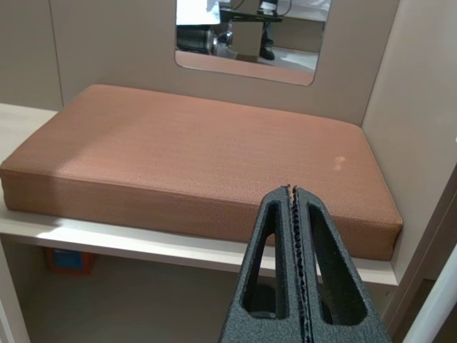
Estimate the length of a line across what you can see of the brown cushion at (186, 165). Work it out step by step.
Actual span: about 66.7 cm
Edge pixels: (23, 142), (390, 194)
Apparent span = sqrt((390 - 23)^2 + (194 - 142)^2) = 371 px
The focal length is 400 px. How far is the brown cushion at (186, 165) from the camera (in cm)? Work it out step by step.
Distance from the camera = focal length * actual span / apparent span = 400 * 66.7 / 371 = 71.9 cm
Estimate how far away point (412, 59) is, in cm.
74.9
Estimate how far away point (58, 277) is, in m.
1.01
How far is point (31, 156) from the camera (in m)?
0.67
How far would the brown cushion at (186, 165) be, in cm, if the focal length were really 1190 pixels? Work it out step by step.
Distance from the camera = focal length * actual span / apparent span = 1190 * 66.7 / 371 = 213.9 cm
